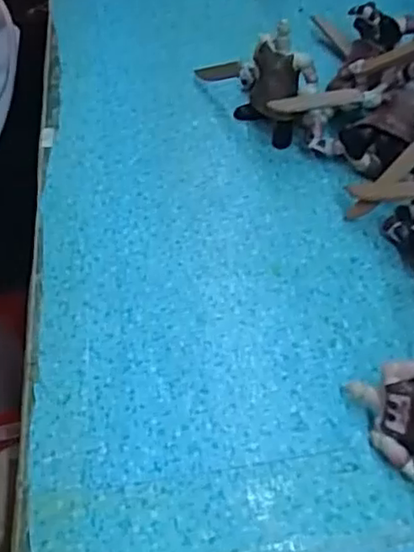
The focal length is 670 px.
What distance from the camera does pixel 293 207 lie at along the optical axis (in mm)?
329

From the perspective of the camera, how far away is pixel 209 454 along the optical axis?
24.9 centimetres

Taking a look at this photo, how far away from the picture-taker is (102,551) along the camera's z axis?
225mm

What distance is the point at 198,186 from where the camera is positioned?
334 mm

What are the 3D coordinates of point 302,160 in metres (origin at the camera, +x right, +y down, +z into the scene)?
(0.049, -0.060, 0.351)

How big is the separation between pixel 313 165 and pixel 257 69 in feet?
0.19

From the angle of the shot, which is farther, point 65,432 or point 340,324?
point 340,324

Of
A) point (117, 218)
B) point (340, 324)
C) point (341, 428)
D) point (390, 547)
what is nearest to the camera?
point (390, 547)

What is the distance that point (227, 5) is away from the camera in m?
0.45

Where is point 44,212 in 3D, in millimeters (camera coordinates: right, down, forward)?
(-80, -31, 322)

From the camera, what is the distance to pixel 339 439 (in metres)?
0.25

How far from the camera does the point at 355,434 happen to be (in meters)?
0.26

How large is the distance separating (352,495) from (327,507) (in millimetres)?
10

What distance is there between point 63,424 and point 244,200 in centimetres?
14.2

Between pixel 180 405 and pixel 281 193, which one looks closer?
pixel 180 405

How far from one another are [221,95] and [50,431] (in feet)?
0.72

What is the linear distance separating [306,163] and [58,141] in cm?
13.3

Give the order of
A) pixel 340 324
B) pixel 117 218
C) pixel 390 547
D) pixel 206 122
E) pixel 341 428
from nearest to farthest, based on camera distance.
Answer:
pixel 390 547 < pixel 341 428 < pixel 340 324 < pixel 117 218 < pixel 206 122

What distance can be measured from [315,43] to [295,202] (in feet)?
0.46

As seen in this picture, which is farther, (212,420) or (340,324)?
(340,324)

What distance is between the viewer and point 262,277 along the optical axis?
0.30 meters

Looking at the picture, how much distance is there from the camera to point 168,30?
0.43 m

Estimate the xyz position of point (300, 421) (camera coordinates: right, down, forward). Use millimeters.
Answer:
(35, 55, 259)
